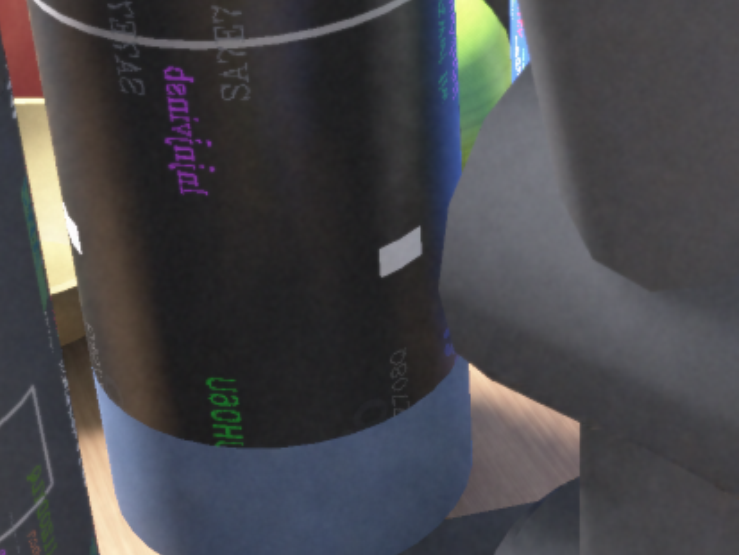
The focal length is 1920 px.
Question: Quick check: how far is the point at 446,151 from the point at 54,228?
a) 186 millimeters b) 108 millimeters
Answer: a

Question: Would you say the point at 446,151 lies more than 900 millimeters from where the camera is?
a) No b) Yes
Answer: a

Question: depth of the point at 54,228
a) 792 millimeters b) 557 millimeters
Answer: b

